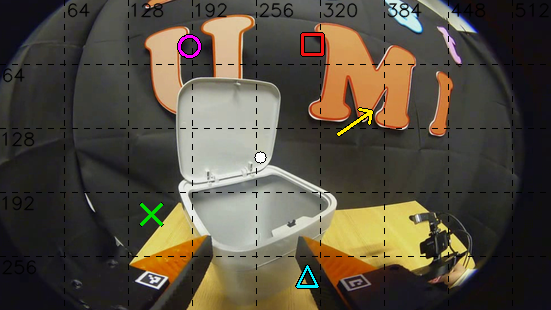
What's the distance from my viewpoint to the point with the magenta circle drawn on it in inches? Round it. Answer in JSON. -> {"answer_in": 14}
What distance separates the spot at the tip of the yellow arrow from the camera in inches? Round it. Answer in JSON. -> {"answer_in": 18}
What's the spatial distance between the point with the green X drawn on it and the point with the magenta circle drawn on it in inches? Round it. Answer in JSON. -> {"answer_in": 26}
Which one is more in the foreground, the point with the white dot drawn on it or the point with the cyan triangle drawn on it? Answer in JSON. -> {"answer": "point with the cyan triangle drawn on it"}
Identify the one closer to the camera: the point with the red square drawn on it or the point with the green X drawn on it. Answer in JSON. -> {"answer": "point with the red square drawn on it"}
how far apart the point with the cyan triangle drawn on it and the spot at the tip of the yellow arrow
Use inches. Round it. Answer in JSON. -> {"answer_in": 19}
